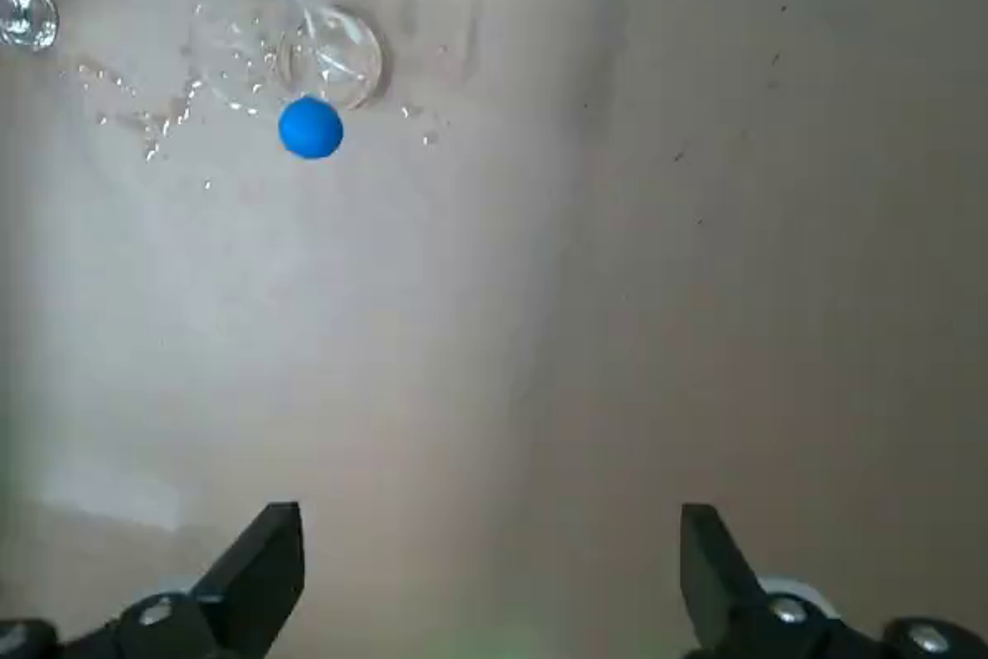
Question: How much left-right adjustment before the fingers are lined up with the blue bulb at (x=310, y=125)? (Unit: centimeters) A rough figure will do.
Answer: 11 centimeters to the left

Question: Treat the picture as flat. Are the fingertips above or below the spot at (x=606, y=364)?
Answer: below

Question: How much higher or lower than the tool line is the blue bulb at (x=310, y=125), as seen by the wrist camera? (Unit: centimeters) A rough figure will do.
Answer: 12 centimeters up

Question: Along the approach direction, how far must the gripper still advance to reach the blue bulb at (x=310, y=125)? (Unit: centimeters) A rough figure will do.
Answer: about 20 centimeters

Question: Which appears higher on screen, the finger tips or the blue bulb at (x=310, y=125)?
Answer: the blue bulb at (x=310, y=125)

